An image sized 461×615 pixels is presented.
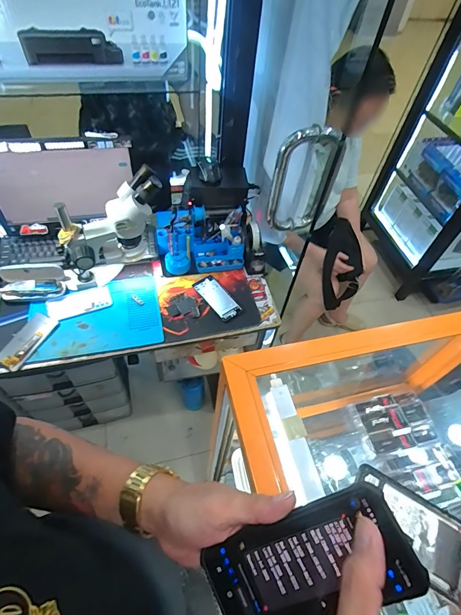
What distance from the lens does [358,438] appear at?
0.644 meters

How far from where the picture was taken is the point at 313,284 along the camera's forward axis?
1.406 meters

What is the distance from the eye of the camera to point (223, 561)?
0.264 m

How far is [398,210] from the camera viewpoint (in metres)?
1.989

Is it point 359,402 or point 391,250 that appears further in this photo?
point 391,250

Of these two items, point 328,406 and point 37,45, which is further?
point 37,45

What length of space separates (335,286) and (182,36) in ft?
3.144

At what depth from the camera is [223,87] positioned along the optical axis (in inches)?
35.96

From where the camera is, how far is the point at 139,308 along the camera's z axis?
957 mm

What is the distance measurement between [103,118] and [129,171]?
806 millimetres

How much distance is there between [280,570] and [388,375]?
0.578m

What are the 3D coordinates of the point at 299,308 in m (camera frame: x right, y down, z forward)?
(0.300, 0.005, 1.496)

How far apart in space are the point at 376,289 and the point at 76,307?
6.156ft

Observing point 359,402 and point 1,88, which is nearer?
point 359,402

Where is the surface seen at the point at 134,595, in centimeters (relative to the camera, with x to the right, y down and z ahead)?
(-8.6, 25.9, 31.0)

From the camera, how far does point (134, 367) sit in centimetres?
153.1

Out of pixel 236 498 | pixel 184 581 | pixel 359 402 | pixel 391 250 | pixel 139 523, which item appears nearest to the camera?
pixel 236 498

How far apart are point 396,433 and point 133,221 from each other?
2.349ft

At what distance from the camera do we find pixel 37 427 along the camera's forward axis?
37.2 centimetres

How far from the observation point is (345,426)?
2.182ft

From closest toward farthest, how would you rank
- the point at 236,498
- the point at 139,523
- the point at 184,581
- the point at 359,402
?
the point at 236,498
the point at 139,523
the point at 184,581
the point at 359,402

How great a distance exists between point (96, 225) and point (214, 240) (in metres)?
0.340

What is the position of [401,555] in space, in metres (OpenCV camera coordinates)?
(0.111, 0.160, 0.223)
